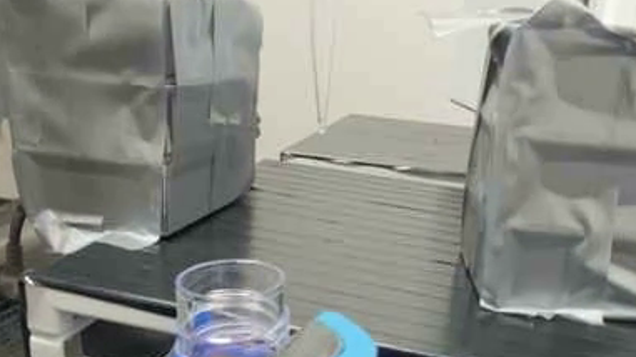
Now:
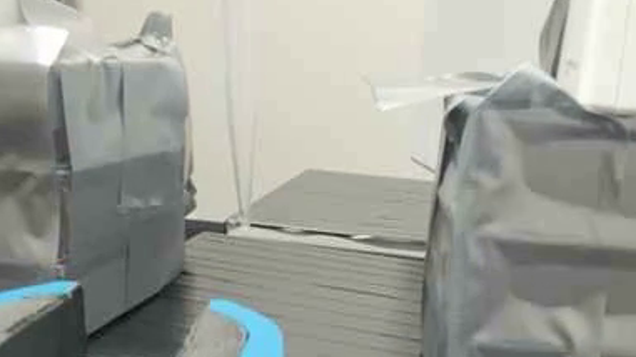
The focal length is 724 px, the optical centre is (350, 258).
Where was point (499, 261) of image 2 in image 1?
[532, 157]
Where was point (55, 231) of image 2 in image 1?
[162, 136]
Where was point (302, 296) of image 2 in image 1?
[356, 209]
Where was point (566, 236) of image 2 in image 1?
[589, 137]
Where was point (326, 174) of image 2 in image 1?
[367, 118]
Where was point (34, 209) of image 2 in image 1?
[145, 117]
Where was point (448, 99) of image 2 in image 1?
[493, 27]
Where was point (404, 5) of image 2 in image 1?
out of view
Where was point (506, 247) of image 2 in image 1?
[538, 146]
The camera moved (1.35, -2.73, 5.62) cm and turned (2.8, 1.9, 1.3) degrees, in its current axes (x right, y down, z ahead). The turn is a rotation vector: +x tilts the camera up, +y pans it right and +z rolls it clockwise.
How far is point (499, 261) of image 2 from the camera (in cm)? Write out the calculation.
Same point in image 1: (532, 157)
Lens distortion: small
Without the rotation = (532, 157) rotated by (-2.8, -1.9, -1.3) degrees = (504, 190)
Shift in y = 190 - 261 = -71 px
Pixels from centre = 190 - 258 = -68 px
Depth = (focal length · move down - pixels from centre · move ahead) / shift = (724 · (-2.73) - (-68) · 5.62) / (-71) = (-1976.52 - (-382.16)) / (-71) = -1594.36 / (-71) = 22.5 cm
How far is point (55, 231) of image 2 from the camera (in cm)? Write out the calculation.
Same point in image 1: (162, 136)
Lens distortion: small
Without the rotation = (162, 136) rotated by (-2.8, -1.9, -1.3) degrees = (135, 176)
Shift in x = 135 - 55 = 80 px
Pixels from centre = 135 - 350 = -215 px
Depth = (focal length · move right - pixels from centre · move ahead) / shift = (724 · 1.35 - (-215) · 5.62) / 80 = (977.4 - (-1208.3)) / 80 = 2185.7 / 80 = 27.3 cm
